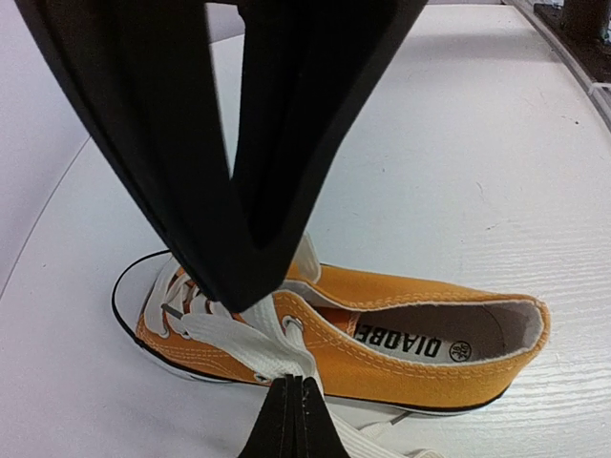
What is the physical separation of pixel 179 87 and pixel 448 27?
45.2cm

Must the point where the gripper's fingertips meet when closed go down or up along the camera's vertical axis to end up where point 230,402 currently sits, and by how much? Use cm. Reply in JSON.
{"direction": "down", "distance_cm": 5.6}

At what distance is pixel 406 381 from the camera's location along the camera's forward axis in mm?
109

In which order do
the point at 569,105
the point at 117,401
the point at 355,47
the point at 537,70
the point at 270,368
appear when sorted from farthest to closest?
the point at 537,70 > the point at 569,105 > the point at 117,401 > the point at 270,368 > the point at 355,47

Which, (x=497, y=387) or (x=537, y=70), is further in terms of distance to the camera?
(x=537, y=70)

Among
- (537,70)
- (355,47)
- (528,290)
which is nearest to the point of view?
(355,47)

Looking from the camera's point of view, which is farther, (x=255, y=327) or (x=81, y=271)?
(x=81, y=271)

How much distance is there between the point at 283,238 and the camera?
0.207ft

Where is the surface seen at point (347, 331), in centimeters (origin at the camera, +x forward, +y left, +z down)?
(13.7, -2.2, 4.8)

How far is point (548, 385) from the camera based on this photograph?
124 mm

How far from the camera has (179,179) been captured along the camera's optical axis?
0.126 ft

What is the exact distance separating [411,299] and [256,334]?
67 mm

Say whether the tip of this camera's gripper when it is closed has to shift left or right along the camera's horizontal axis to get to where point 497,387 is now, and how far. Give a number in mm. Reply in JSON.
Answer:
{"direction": "right", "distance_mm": 80}

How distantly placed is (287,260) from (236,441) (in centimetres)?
15.3

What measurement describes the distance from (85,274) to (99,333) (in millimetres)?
79

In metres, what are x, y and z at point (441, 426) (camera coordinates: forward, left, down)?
(0.134, -0.074, 0.105)

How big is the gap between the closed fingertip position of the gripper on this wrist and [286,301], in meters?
0.036

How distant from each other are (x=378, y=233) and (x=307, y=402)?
15.0 centimetres

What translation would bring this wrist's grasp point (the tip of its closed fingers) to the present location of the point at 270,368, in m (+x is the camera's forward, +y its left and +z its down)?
(0.001, 0.009, -0.006)

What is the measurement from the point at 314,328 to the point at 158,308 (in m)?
0.091

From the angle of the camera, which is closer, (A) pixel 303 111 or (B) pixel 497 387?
(A) pixel 303 111

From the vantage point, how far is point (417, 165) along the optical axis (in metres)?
0.233

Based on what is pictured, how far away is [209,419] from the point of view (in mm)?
170

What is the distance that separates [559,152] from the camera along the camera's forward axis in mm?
198

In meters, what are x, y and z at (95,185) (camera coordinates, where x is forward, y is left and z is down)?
(0.371, 0.265, -0.050)

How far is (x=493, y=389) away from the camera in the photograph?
0.102 metres

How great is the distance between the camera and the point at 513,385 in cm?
13.2
